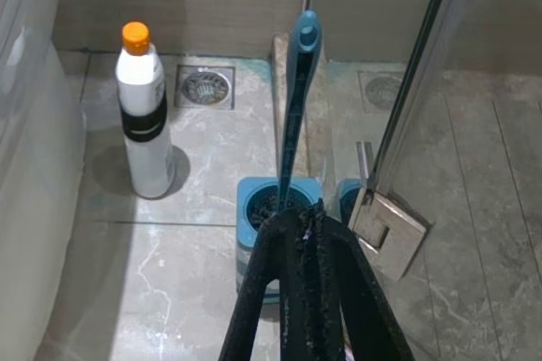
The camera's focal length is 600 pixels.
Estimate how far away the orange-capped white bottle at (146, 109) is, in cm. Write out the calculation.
True size ≈ 5.8 cm
Edges: (119, 112), (168, 107)
Size in pixels = √((168 - 119)² + (112 - 107)²) = 49 px
Distance from the camera = focal length × true size / size in pixels = 600 × 5.8 / 49 = 71.0 cm
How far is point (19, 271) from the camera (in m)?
0.66
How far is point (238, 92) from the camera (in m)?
0.96
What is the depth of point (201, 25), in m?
0.94
